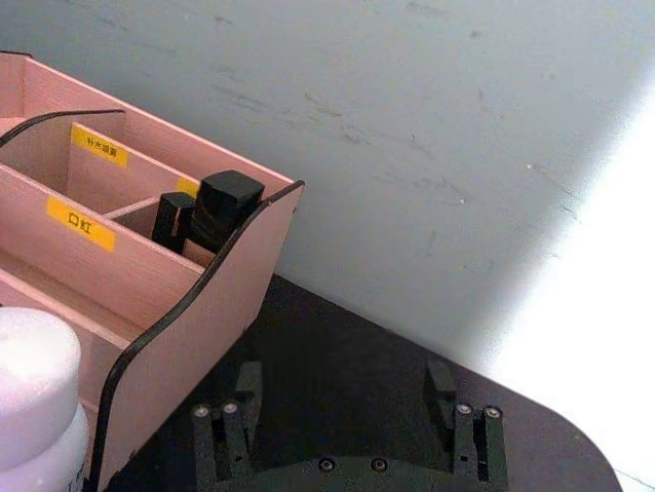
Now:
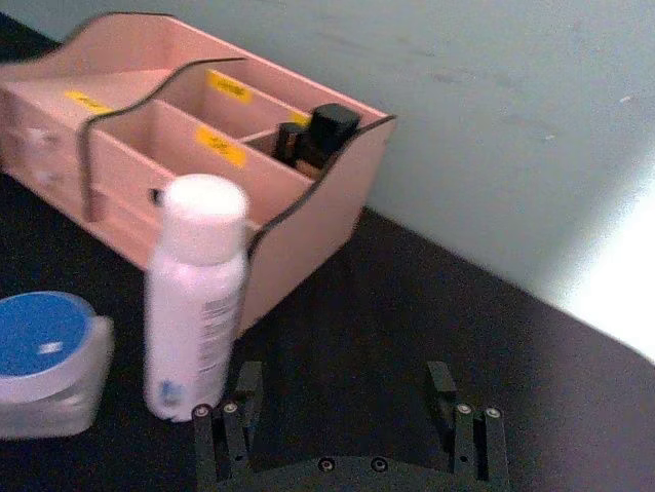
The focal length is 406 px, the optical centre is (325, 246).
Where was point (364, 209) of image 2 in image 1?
[272, 280]
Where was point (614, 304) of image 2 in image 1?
[533, 367]
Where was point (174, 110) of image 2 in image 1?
[17, 176]
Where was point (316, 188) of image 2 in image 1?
[209, 279]
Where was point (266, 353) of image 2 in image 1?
out of view
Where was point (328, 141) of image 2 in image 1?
[225, 218]
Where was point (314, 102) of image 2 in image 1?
[208, 167]
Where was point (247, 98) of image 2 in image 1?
[123, 159]
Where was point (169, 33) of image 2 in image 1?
[25, 75]
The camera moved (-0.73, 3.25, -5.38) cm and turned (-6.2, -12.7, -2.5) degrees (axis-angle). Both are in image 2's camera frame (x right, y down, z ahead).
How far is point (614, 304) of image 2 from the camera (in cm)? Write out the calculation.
In image 1: (533, 367)
Lens distortion: small
Corrected for the turn = (533, 367) rotated by (6.2, 12.7, 2.5) degrees = (649, 347)
Disparity in y = 347 - 304 = 43 px
Pixels from centre = 347 - 246 = 101 px
Depth = (focal length × move down - pixels from centre × move ahead) / disparity = (406 × 3.25 - 101 × (-5.38)) / 43 = (1319.5 - (-543.38)) / 43 = 1862.88 / 43 = 43.3 cm
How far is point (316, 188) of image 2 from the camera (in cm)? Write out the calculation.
In image 1: (209, 279)
Lens distortion: small
Corrected for the turn = (209, 279) rotated by (6.2, 12.7, 2.5) degrees = (302, 231)
Disparity in y = 231 - 188 = 43 px
Pixels from centre = 231 - 246 = -15 px
Depth = (focal length × move down - pixels from centre × move ahead) / disparity = (406 × 3.25 - (-15) × (-5.38)) / 43 = (1319.5 - 80.7) / 43 = 1238.8 / 43 = 28.8 cm
